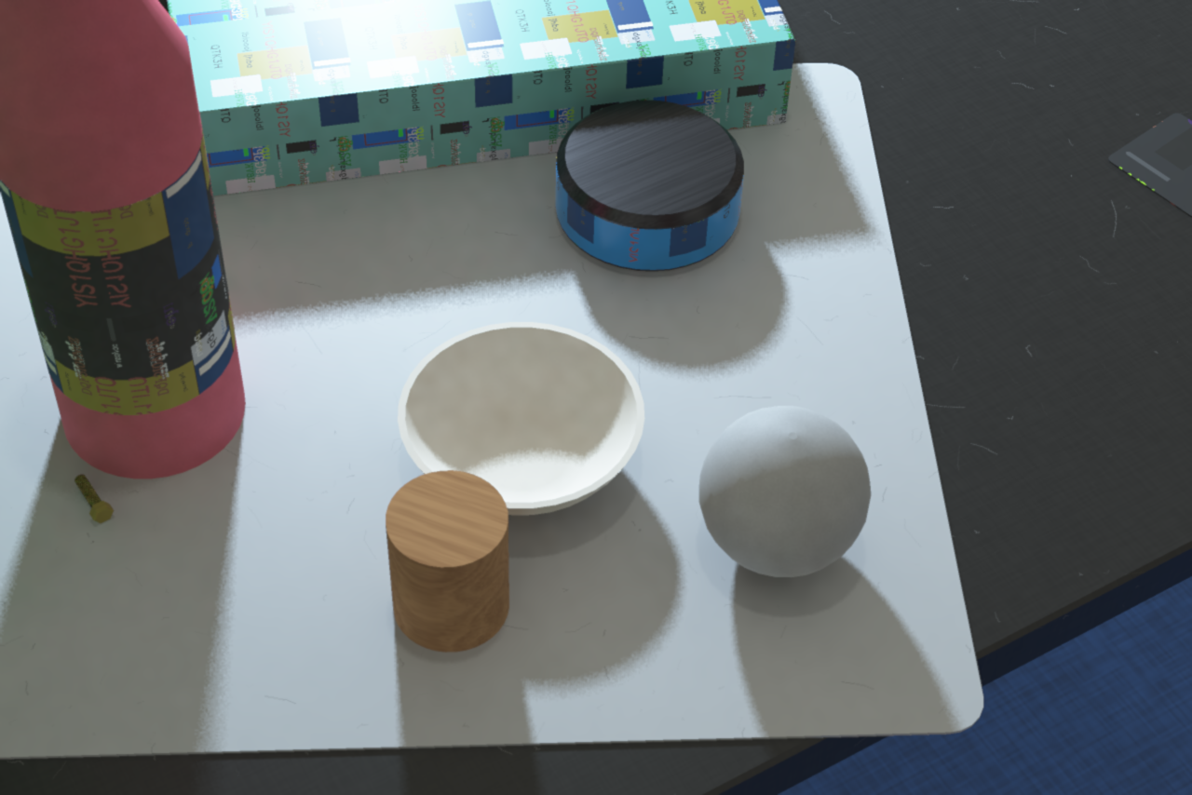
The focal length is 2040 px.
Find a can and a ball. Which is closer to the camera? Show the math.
Can: pixel (648, 185), depth ~ 90.3 cm
Ball: pixel (784, 491), depth ~ 75.9 cm
Compare the depths: 75.9 < 90.3
Closer to the camera: ball
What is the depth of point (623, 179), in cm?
90.6
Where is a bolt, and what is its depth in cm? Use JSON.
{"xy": [96, 505], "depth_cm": 81.2}
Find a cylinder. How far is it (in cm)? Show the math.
Location: (449, 559)
Edges: (446, 470), (449, 652)
Span in the image = sqrt((449 - 446)**2 + (652 - 470)**2) = 182 px
Physical span ~ 7.0 cm
Depth = focal length * physical span / span in the image = 2040 * 7.0 / 182 = 78.5 cm
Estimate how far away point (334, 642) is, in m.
0.781
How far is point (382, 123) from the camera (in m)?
0.931
